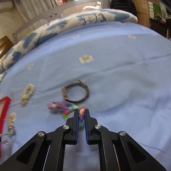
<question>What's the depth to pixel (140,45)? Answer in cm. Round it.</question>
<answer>around 27 cm</answer>
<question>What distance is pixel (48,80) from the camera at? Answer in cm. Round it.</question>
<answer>around 25 cm</answer>
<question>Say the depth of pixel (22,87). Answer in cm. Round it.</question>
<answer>around 28 cm</answer>
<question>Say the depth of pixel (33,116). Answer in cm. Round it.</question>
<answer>around 17 cm</answer>
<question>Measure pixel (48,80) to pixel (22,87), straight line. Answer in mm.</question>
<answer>around 158 mm</answer>
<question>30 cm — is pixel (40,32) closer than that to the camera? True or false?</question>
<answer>false</answer>
